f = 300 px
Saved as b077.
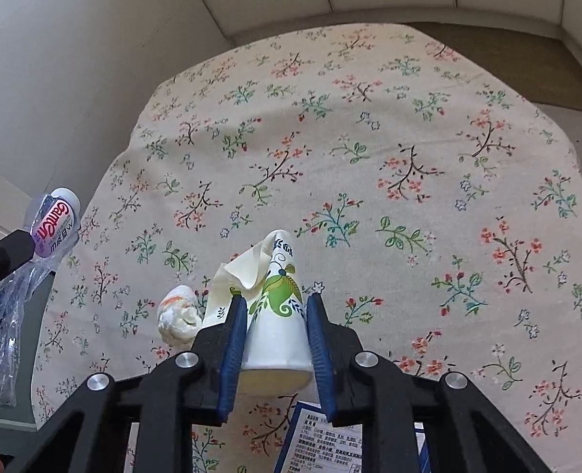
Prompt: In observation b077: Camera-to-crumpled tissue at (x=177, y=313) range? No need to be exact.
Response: 155 millimeters.

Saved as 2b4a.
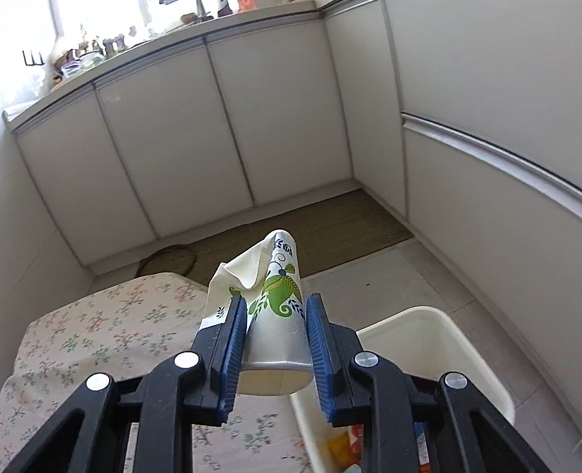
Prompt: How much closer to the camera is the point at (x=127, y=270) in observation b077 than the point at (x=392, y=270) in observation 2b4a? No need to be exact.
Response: 523 millimeters.

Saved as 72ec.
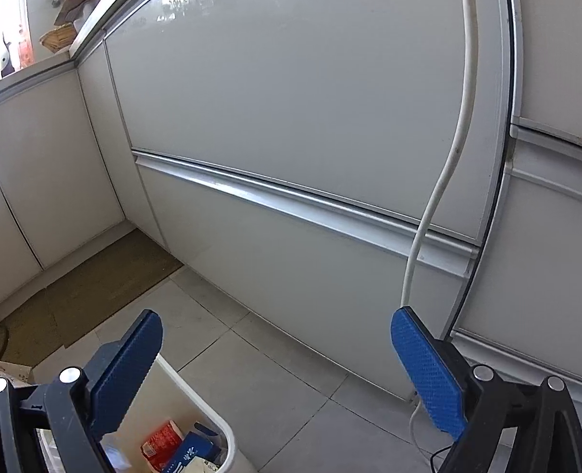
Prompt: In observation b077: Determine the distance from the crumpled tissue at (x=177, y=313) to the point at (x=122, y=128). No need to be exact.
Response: 597 millimeters.

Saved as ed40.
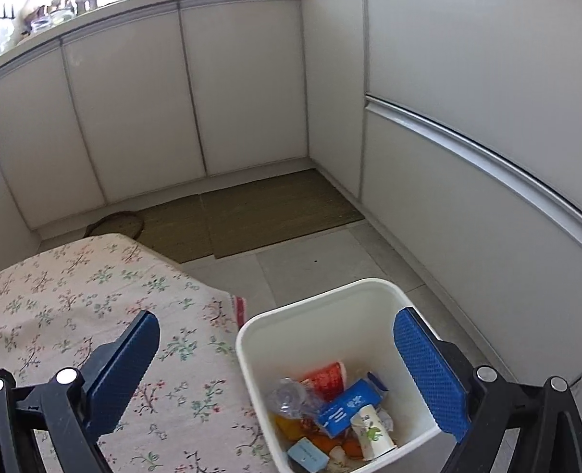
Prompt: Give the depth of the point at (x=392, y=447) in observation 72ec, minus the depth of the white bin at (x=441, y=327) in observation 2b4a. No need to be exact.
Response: 62 millimeters.

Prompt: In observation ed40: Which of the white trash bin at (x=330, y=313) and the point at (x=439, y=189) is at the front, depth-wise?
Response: The white trash bin at (x=330, y=313).

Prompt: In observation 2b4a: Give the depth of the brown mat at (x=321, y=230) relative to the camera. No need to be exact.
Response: 1043 millimeters.

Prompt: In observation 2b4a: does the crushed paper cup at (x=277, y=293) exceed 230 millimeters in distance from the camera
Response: No.

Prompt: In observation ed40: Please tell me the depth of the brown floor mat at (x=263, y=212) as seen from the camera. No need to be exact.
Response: 1008 millimeters.

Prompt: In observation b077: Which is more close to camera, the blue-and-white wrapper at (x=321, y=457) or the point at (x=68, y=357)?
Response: The blue-and-white wrapper at (x=321, y=457).

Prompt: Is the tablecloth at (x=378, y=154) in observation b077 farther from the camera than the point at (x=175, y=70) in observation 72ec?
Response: No.

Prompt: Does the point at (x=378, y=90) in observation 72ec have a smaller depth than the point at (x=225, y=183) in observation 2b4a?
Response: Yes.

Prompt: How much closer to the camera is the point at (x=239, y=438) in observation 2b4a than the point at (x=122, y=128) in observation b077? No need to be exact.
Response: 290 millimeters.

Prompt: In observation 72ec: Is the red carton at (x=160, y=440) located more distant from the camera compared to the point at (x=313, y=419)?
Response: No.

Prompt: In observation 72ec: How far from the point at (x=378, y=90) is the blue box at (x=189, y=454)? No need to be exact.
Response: 547 millimeters.

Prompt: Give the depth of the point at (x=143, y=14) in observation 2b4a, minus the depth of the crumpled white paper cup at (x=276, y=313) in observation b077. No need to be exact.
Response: 972 millimeters.

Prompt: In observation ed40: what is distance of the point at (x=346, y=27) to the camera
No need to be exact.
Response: 625 millimeters.

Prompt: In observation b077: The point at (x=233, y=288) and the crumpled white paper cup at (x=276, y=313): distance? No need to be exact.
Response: 30 millimeters.

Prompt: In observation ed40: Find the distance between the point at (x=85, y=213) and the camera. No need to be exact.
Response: 965 millimeters.

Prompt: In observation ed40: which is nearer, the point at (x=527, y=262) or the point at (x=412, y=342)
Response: The point at (x=412, y=342).

